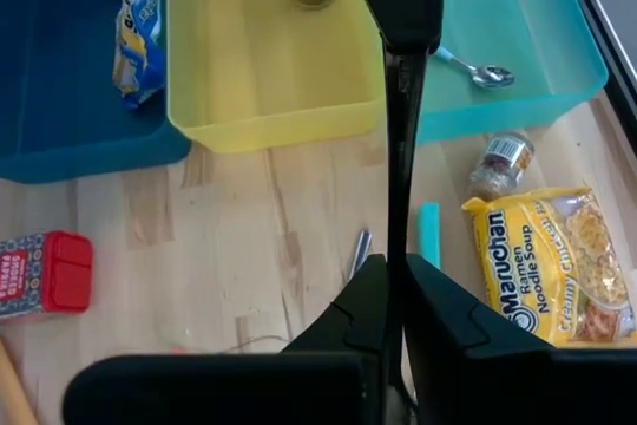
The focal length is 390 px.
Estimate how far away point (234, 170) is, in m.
0.369
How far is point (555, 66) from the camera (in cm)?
40.1
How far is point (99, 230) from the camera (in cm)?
35.2
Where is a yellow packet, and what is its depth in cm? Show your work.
Location: (553, 279)
Edges: (487, 290), (614, 255)
Apparent size = sqrt((614 - 487)^2 + (290 - 255)^2) = 132 px
Physical size: about 10.6 cm
Distance from the camera = focal length * physical size / apparent size = 390 * 10.6 / 132 = 31.3 cm
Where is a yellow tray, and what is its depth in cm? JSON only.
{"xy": [276, 64], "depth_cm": 40.4}
